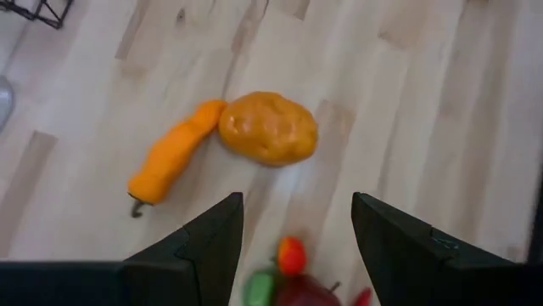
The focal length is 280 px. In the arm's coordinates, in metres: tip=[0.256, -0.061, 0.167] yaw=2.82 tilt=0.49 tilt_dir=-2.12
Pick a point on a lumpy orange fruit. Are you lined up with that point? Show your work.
Lumpy orange fruit: pixel (269, 127)
Spot straight below the gripper: (263, 196)
Gap right in the image ~ 0.000 m
Gap up in the image ~ 0.059 m
Image right, in the arm's axes = (cos(yaw), sin(yaw)) = (cos(2.82), sin(2.82)) = (-0.949, 0.316)
Image up, in the arm's axes = (-sin(yaw), cos(yaw)) = (-0.316, -0.949)
Move = gap right * image right + gap up * image up = 0.000 * (-0.949, 0.316) + 0.059 * (-0.316, -0.949) = (-0.019, -0.056) m
Target = tip + move = (0.256, -0.061) + (-0.019, -0.056) = (0.237, -0.117) m
Length of the move = sqrt((-0.019)**2 + (-0.056)**2) = 0.059 m
Lined up (within 0.02 m)? 0.059 >= 0.02, so no
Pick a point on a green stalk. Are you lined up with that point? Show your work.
Green stalk: pixel (260, 289)
Spot straight below the gripper: (263, 196)
Gap right in the image ~ -0.004 m
Gap up in the image ~ -0.085 m
Image right, in the arm's axes = (cos(yaw), sin(yaw)) = (cos(2.82), sin(2.82)) = (-0.949, 0.316)
Image up, in the arm's axes = (-sin(yaw), cos(yaw)) = (-0.316, -0.949)
Move = gap right * image right + gap up * image up = -0.004 * (-0.949, 0.316) + (-0.085) * (-0.316, -0.949) = (0.031, 0.079) m
Target = tip + move = (0.256, -0.061) + (0.031, 0.079) = (0.287, 0.018) m
Length of the move = sqrt(0.031**2 + 0.079**2) = 0.085 m
Lined up (within 0.02 m)? 0.085 >= 0.02, so no
